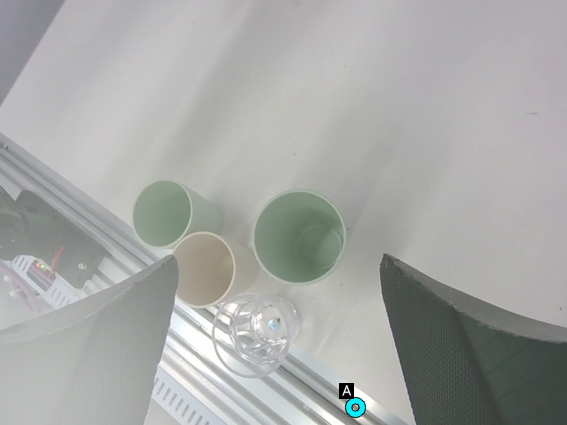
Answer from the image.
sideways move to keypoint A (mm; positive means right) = 86
